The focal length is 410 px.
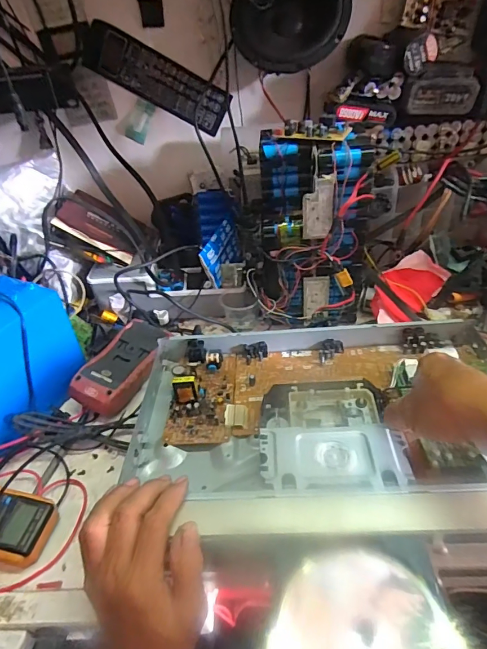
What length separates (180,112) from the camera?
68.9cm

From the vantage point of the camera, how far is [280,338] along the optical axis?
55.3cm

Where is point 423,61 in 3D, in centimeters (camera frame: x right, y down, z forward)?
(25.1, -36.8, 57.0)

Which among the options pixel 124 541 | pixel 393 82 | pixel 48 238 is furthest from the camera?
pixel 48 238

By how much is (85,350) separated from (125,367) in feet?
0.359

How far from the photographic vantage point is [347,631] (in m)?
0.280

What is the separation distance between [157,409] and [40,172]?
0.468m

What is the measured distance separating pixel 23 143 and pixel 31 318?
36.4 centimetres

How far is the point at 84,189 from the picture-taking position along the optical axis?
2.466 ft

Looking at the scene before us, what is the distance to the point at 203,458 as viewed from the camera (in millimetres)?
448

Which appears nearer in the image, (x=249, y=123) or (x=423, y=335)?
(x=423, y=335)

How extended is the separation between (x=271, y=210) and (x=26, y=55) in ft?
1.405

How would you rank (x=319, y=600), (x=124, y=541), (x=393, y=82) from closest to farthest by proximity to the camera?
(x=319, y=600) → (x=124, y=541) → (x=393, y=82)

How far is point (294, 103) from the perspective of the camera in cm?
67.9

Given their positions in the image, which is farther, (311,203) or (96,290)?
(96,290)

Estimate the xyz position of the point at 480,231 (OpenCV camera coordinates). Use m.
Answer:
(0.418, -0.165, 0.719)

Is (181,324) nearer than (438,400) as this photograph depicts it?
No

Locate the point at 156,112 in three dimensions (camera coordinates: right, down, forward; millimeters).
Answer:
(-146, -356, 685)

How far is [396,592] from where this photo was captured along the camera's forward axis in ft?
0.976

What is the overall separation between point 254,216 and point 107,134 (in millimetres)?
308

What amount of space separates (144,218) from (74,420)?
42.3 cm

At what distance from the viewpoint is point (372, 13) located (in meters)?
0.607

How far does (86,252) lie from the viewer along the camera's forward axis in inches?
28.02
